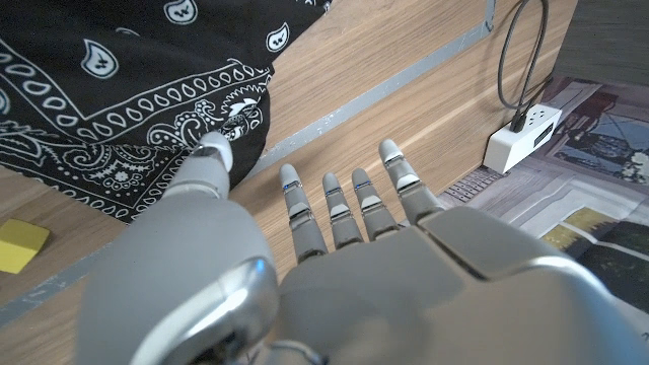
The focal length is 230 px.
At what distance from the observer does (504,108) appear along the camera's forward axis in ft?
1.442

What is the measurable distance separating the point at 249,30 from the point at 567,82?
2.430 ft

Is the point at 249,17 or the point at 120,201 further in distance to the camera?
the point at 120,201

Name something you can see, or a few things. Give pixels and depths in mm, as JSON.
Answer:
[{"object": "white power strip", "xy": [520, 136], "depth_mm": 432}, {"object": "bandana", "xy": [121, 112], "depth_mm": 149}]

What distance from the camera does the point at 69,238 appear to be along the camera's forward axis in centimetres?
21.0

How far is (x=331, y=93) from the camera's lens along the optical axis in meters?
0.260

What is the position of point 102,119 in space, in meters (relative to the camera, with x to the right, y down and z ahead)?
(-0.139, -0.041, 0.145)

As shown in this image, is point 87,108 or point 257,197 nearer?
point 87,108

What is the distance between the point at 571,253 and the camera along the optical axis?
0.315 metres

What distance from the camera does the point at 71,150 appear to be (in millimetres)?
172

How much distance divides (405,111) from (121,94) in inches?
12.31

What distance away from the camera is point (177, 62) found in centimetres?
15.9

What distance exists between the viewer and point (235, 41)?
0.173m

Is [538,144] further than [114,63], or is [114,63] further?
[538,144]

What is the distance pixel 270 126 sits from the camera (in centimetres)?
24.6

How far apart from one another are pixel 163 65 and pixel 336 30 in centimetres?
16.1

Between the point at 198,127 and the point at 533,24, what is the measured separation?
51.2 cm

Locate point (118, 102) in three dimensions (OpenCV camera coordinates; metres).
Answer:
(-0.131, -0.051, 0.147)
